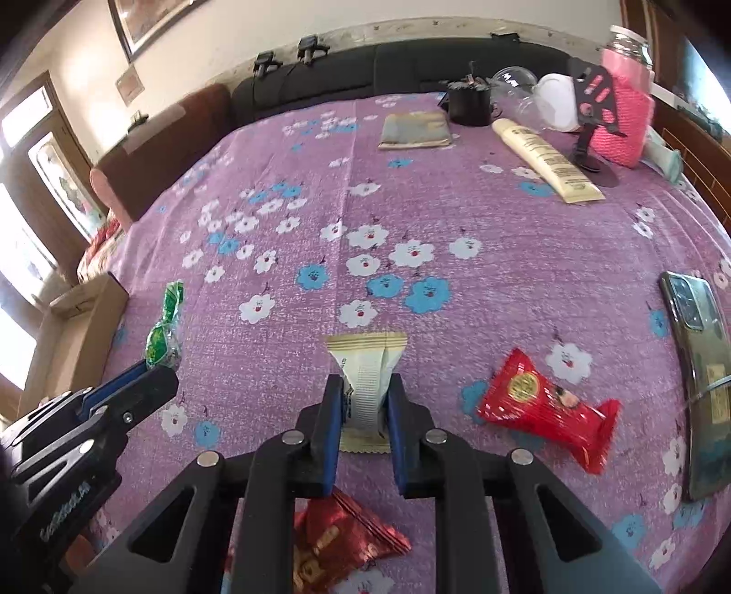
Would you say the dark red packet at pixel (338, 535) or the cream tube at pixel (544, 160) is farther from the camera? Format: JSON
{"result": "cream tube"}
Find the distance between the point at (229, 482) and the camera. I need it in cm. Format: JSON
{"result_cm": 6.1}
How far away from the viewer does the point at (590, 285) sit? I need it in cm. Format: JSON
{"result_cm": 13.1}
